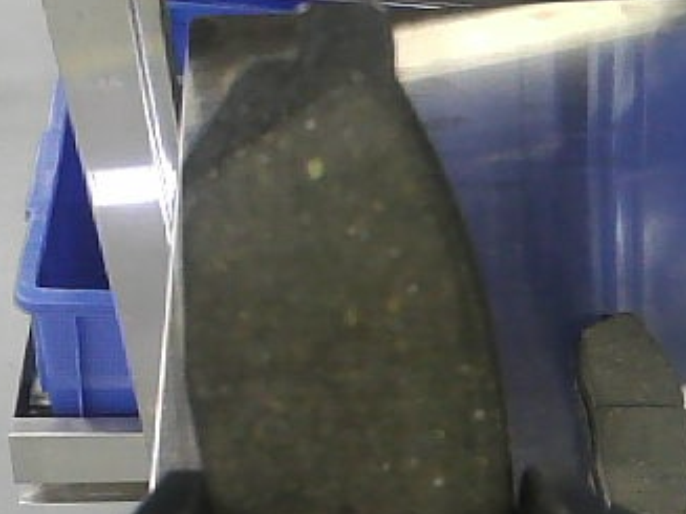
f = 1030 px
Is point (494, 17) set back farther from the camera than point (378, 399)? yes
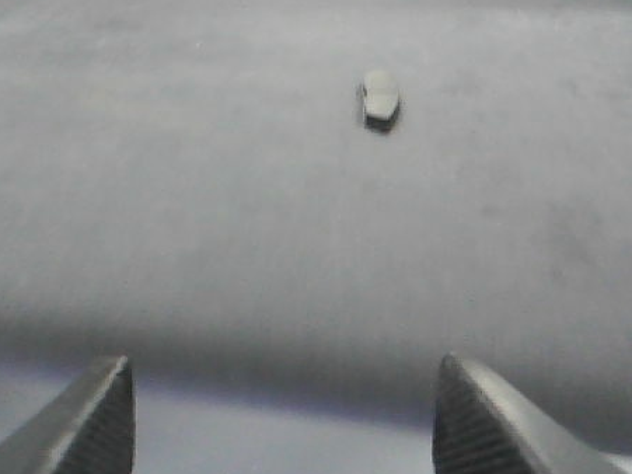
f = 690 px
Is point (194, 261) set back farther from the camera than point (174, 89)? no
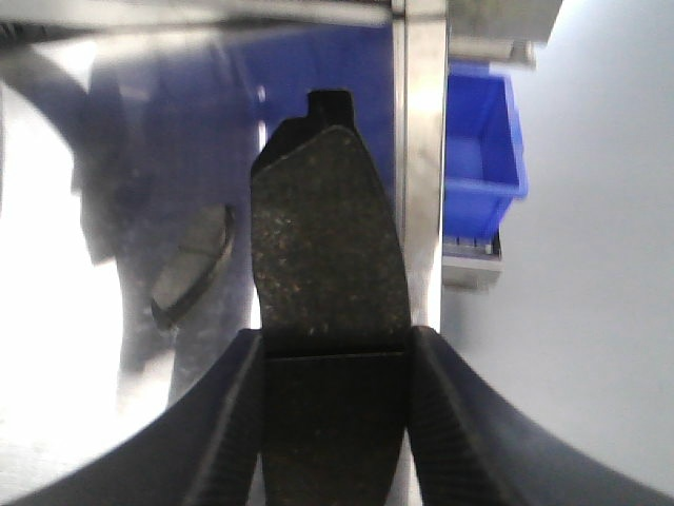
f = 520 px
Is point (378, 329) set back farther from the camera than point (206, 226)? no
